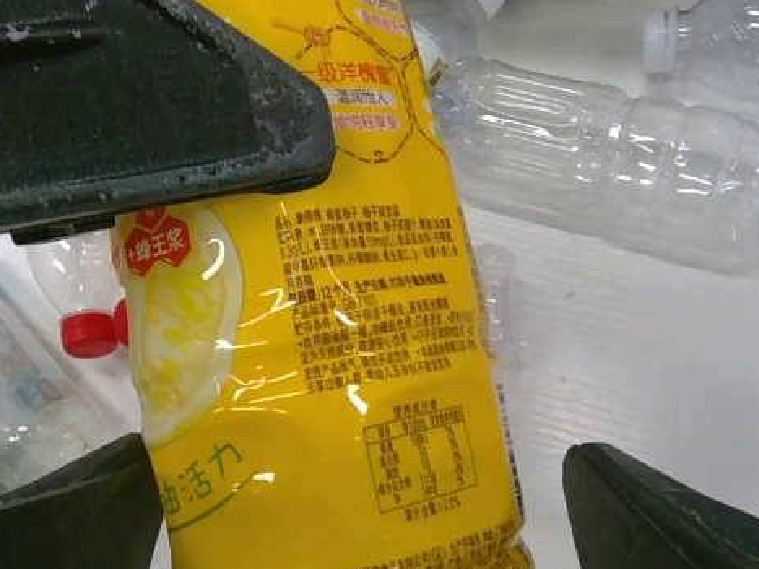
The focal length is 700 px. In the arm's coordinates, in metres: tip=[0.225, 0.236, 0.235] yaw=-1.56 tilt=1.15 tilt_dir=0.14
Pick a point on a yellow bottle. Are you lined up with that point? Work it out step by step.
Yellow bottle: at (316, 368)
Spot straight below the gripper: (363, 455)
Error right in the picture ≈ 0.008 m (measured parallel to the ground, though from here the point appears left of the landing spot)
Error up in the picture ≈ 0.006 m
Picture right, in the arm's axes = (cos(yaw), sin(yaw)) = (cos(-1.56), sin(-1.56)) = (0.011, -1.000)
Picture up, in the arm's axes = (-sin(yaw), cos(yaw)) = (1.000, 0.011)
Move = error right × picture right + error up × picture up = 0.008 × (0.011, -1.000) + 0.006 × (1.000, 0.011) = (0.006, -0.008) m
Target = tip + move = (0.225, 0.236) + (0.006, -0.008) = (0.231, 0.228) m
Length of the move = √(0.006² + (-0.008)²) = 0.010 m
Lined up (within 0.02 m)? 0.010 < 0.02, so yes
